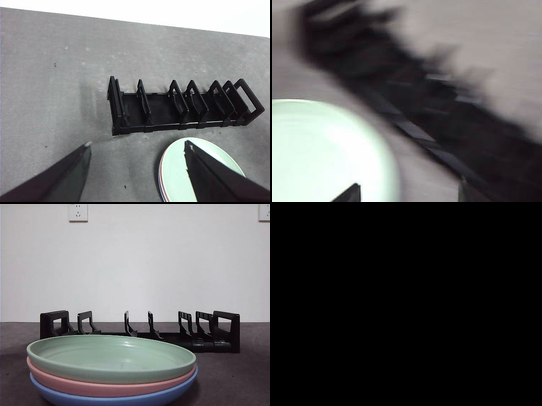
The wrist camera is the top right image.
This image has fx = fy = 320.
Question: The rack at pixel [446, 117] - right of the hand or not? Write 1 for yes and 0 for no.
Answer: 1

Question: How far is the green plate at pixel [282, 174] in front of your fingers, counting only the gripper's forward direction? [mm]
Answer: 196mm

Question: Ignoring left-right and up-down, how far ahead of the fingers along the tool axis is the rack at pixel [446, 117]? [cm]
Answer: 27.9cm

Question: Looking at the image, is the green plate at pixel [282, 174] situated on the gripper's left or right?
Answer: left

